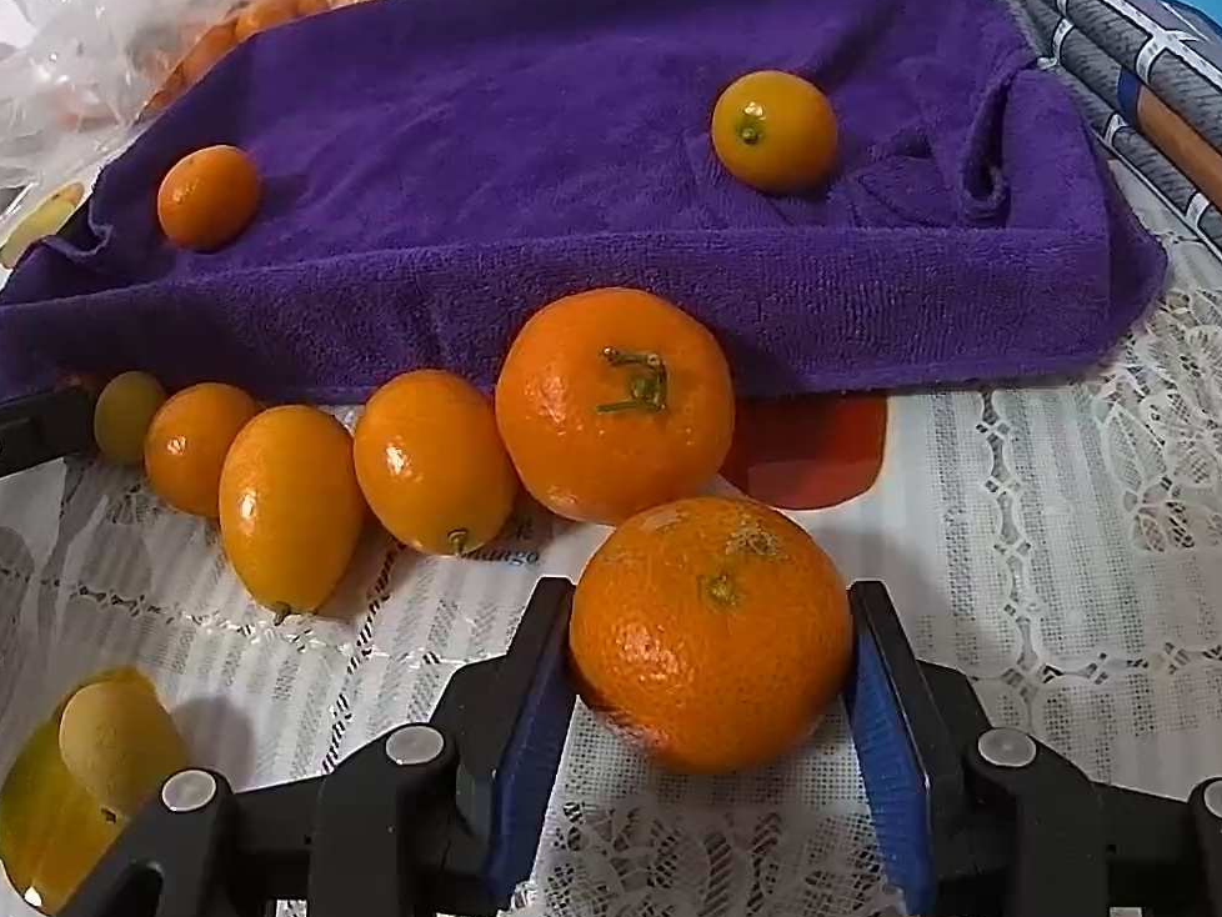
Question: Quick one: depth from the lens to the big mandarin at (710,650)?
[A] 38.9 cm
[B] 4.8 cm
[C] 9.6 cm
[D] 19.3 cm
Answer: [C]

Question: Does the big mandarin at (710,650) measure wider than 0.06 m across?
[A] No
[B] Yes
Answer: [A]

